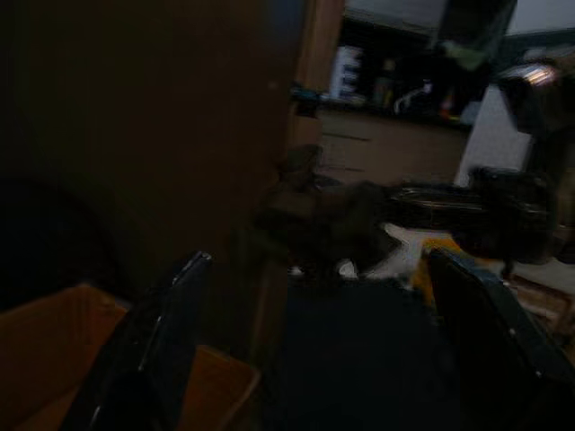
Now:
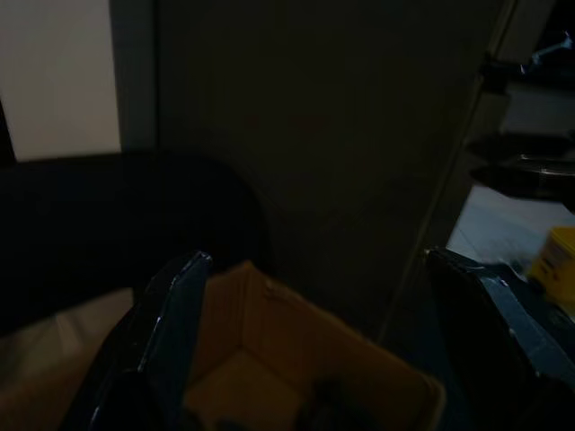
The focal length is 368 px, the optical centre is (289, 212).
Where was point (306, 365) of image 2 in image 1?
hidden
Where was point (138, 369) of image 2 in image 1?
on the gripper
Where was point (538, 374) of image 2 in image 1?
on the gripper
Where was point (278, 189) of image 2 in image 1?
[124, 211]
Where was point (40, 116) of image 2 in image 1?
out of view
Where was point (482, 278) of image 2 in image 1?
on the gripper
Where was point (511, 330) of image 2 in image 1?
on the gripper
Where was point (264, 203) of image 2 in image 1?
[112, 226]
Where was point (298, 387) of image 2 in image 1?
hidden
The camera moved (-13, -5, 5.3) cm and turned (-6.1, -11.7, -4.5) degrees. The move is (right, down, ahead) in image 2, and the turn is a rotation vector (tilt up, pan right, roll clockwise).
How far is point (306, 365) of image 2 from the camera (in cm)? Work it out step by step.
In image 1: hidden, so can't triangulate
Estimated depth ≈ 53.3 cm
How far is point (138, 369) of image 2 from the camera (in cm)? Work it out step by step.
In image 1: it moves with the camera, so can't triangulate
Estimated depth ≈ 6.5 cm
